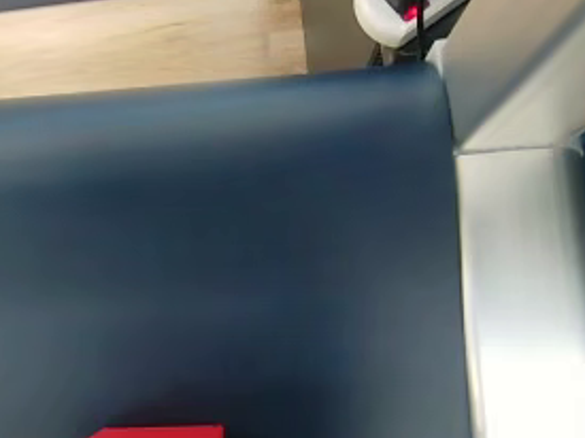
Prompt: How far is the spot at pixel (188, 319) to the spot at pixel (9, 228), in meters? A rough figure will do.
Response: 0.06 m

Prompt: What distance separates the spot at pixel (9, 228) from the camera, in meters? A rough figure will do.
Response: 0.15 m

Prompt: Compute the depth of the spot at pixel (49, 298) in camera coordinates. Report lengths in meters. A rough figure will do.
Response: 0.15 m

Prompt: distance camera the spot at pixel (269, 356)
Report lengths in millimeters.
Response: 153 mm

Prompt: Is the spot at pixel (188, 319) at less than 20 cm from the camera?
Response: yes

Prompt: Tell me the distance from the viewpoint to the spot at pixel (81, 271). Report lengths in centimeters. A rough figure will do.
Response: 15 cm

